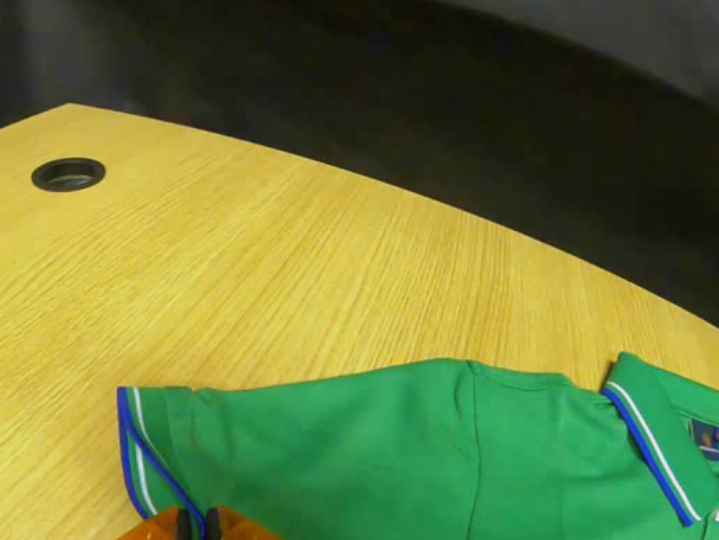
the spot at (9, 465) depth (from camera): 10.4 centimeters
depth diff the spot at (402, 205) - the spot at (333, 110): -5.6 centimeters
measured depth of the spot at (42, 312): 15.6 centimeters
